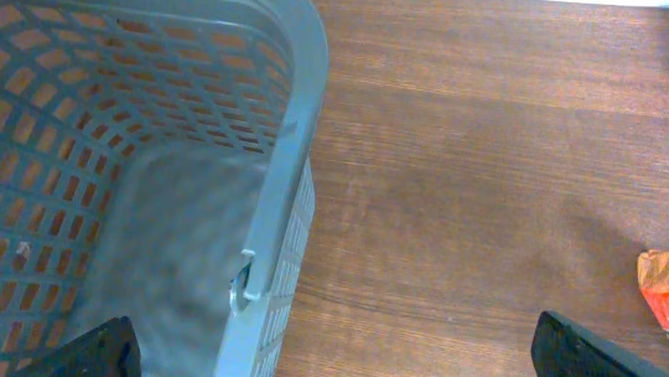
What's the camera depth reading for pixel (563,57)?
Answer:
49.3 centimetres
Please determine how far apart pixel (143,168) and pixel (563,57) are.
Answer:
53.0 centimetres
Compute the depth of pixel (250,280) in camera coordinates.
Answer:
17.7 centimetres
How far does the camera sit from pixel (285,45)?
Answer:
21.4 centimetres
